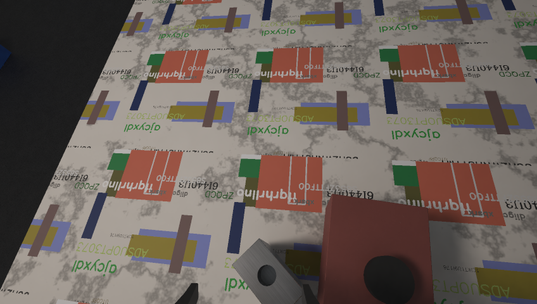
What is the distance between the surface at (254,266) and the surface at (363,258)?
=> 99 millimetres
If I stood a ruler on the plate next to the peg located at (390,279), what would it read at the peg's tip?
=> 13 millimetres
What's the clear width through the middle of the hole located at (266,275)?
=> 17 millimetres
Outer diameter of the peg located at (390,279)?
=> 36 millimetres
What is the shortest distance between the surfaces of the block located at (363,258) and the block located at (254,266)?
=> 15 millimetres
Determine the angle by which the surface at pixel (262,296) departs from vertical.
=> 90 deg
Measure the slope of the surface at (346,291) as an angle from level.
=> 0 deg
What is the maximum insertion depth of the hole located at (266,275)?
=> 21 millimetres
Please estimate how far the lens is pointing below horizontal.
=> 65 deg
